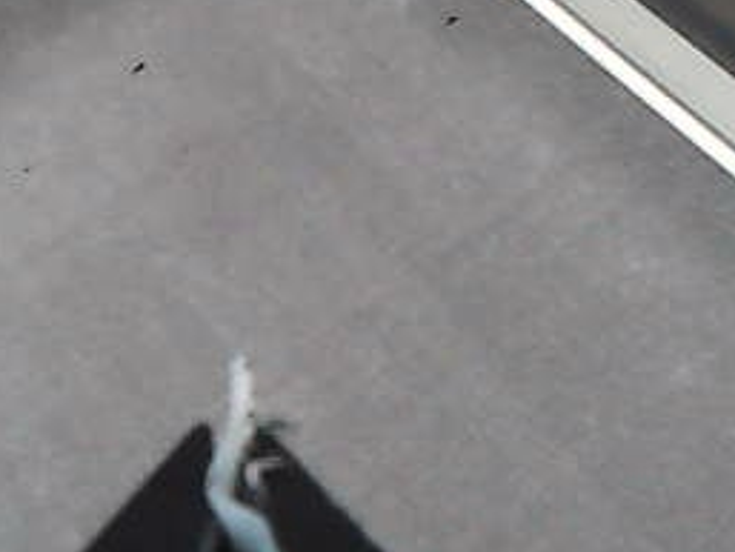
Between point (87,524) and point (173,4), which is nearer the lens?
Point (87,524).
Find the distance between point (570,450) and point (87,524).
0.157 m.
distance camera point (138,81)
0.484 m.
